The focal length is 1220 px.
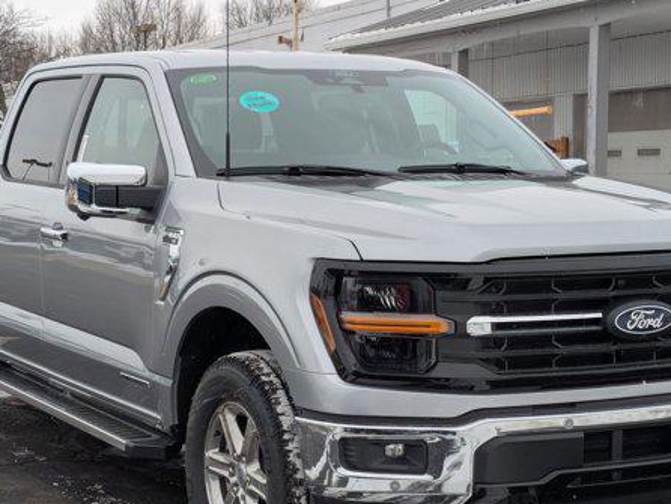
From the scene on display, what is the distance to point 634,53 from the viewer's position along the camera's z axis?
65.2ft

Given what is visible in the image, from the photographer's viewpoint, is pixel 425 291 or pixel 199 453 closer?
pixel 425 291

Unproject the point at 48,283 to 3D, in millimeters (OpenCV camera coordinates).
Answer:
(-1281, 142, 5443)

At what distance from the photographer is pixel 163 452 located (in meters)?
4.59

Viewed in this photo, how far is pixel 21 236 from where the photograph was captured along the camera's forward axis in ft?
18.8

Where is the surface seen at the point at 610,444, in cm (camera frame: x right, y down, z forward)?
(82, 58, 363)

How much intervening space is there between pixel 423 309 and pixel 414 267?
0.13 meters

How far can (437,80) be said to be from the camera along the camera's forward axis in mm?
5755

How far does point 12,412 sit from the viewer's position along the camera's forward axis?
7.38 metres

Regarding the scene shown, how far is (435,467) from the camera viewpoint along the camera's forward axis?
350cm

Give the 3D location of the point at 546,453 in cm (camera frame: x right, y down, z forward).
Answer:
(62, 59, 352)

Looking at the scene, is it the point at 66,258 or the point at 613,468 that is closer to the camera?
the point at 613,468

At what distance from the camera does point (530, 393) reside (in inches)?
141

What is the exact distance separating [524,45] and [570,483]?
1900 cm

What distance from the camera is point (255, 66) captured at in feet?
17.3

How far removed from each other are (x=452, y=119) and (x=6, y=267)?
2270 millimetres

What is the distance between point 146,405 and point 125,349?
257 millimetres

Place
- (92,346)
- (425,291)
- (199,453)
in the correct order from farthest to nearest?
1. (92,346)
2. (199,453)
3. (425,291)

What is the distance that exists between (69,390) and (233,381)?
5.39 feet

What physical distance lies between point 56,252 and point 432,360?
2.36 metres

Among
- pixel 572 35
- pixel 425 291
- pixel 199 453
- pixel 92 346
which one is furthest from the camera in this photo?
pixel 572 35

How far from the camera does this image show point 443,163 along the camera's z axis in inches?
195

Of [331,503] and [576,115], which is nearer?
[331,503]
